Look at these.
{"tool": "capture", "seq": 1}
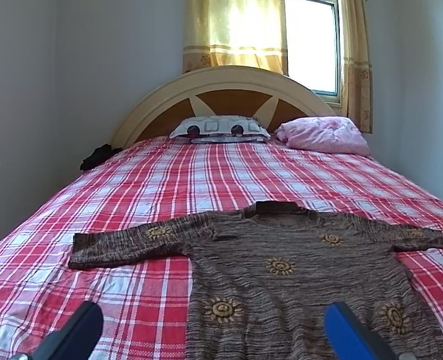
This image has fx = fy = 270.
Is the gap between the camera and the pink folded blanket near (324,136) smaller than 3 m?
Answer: Yes.
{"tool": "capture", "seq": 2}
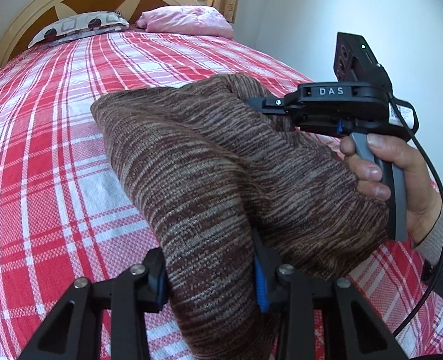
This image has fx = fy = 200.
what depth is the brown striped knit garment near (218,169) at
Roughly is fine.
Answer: 0.1 m.
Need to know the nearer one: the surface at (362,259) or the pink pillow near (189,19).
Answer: The surface at (362,259).
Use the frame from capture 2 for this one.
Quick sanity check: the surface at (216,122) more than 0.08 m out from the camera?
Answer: Yes.
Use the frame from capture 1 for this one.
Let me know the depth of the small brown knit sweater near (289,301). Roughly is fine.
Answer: 0.3 m.
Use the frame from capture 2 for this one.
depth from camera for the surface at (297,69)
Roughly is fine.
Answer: 1.5 m.
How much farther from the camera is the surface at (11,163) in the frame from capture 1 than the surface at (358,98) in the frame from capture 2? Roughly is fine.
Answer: 1.2 m.
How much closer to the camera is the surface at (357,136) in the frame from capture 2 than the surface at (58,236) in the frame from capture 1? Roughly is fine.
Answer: 0.4 m.
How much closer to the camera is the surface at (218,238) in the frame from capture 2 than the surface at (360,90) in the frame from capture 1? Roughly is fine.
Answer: 1.8 m.
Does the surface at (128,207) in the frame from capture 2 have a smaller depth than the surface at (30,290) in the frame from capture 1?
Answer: Yes.
